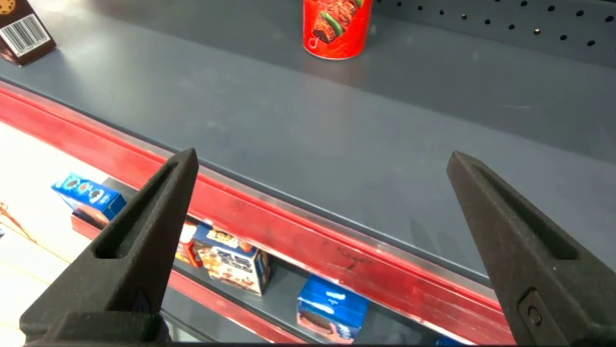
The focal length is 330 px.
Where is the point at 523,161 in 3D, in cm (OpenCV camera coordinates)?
(16.3, -0.9, 24.9)

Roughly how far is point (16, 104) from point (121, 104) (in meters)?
0.104

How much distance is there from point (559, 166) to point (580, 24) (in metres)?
0.185

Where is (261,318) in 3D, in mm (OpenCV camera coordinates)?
(-73, 228, 513)

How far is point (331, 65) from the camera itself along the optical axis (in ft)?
1.023

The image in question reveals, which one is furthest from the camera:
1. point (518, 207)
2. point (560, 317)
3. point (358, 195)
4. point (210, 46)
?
point (210, 46)

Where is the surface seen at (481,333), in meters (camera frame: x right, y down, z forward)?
(0.101, 0.093, 0.192)

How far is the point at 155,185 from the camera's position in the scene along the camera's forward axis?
101mm

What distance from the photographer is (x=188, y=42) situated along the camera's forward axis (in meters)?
0.325

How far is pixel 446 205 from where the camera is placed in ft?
0.732

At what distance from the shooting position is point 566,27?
0.335 meters

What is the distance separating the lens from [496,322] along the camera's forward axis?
0.605 feet

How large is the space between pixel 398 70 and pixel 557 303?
0.272 m

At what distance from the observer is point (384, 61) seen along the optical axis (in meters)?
0.319

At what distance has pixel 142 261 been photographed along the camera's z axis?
0.078 metres

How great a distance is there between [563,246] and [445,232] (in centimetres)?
13.2

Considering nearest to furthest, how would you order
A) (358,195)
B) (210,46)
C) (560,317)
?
(560,317), (358,195), (210,46)

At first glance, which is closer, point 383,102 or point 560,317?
point 560,317

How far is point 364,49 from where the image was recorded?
0.331m

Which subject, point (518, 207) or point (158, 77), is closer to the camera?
point (518, 207)

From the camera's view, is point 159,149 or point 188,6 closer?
point 159,149

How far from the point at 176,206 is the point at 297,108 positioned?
0.186m

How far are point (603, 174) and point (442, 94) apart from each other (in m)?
0.131
